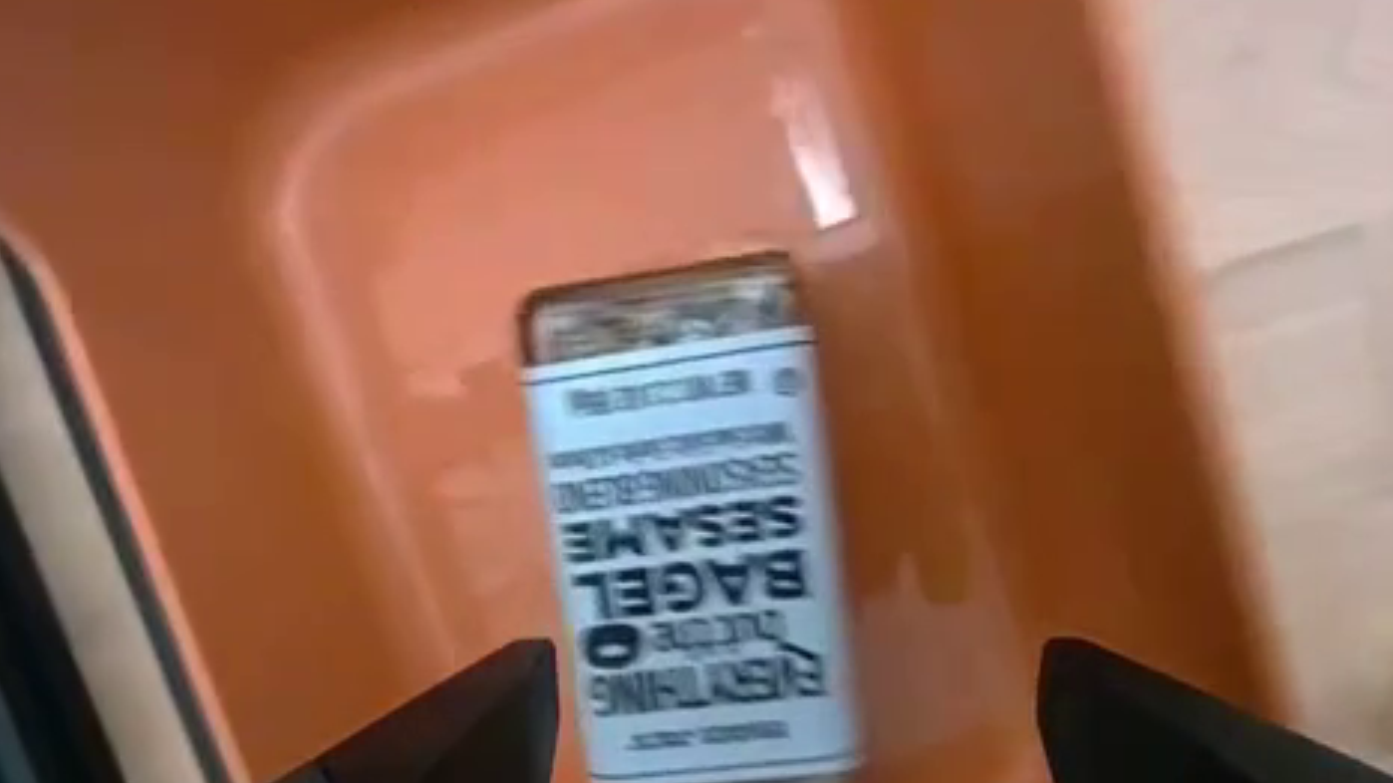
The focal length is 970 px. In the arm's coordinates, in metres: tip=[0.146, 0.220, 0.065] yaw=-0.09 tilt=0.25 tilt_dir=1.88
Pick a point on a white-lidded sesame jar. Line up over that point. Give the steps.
White-lidded sesame jar: at (695, 590)
Where the gripper would land: (793, 638)
Error right in the picture ≈ -0.014 m
Error up in the picture ≈ 0.007 m
Picture right, in the arm's axes = (cos(yaw), sin(yaw)) = (cos(-0.09), sin(-0.09)) = (0.996, -0.090)
Picture up, in the arm's axes = (-sin(yaw), cos(yaw)) = (0.090, 0.996)
Move = error right * picture right + error up * picture up = -0.014 * (0.996, -0.090) + 0.007 * (0.090, 0.996) = (-0.013, 0.008) m
Target = tip + move = (0.146, 0.220) + (-0.013, 0.008) = (0.133, 0.228) m
Distance to move = sqrt((-0.013)^2 + 0.008^2) = 0.015 m
Lined up before moving (within 0.02 m)? 0.015 < 0.02, so yes
